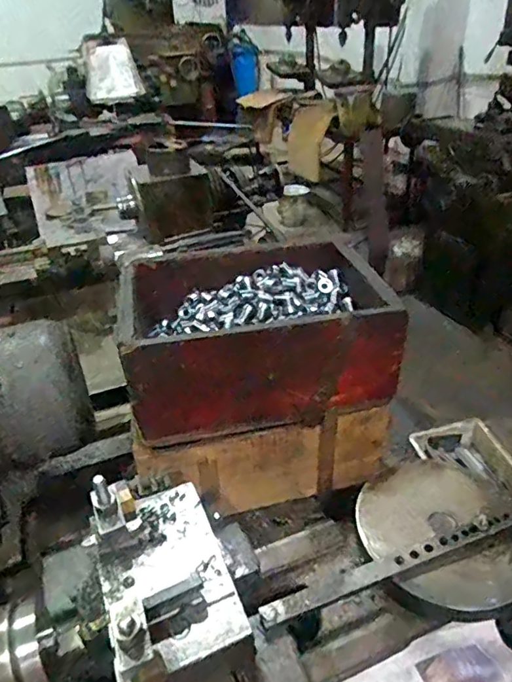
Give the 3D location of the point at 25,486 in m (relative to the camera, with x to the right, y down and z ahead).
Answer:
(-0.322, 0.204, 0.704)

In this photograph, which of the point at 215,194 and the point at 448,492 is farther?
the point at 215,194

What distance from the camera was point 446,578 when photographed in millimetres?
515

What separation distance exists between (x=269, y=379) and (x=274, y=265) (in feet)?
0.737

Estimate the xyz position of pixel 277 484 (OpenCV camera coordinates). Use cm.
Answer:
(3.3, 21.3, 74.7)

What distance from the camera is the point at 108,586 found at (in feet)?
1.540

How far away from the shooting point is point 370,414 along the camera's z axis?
0.724 metres

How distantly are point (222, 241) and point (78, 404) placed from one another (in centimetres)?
49.7

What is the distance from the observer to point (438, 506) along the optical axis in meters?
0.587

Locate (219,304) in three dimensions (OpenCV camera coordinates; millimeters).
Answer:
(-54, -55, 748)

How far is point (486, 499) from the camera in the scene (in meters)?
0.588

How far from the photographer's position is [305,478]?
2.465 feet

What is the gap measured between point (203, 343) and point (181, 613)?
0.913ft

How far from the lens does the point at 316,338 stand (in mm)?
612

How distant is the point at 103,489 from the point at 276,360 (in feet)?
0.837

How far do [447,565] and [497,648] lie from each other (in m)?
0.138

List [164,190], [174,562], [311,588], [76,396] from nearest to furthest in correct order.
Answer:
1. [174,562]
2. [311,588]
3. [76,396]
4. [164,190]

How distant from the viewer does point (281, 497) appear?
759 mm

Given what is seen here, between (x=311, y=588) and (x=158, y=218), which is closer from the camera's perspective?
(x=311, y=588)

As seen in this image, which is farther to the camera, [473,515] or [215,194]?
[215,194]

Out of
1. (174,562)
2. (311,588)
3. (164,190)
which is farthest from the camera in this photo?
(164,190)

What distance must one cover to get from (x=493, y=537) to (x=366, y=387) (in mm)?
225

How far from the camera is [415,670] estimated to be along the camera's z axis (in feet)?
1.777
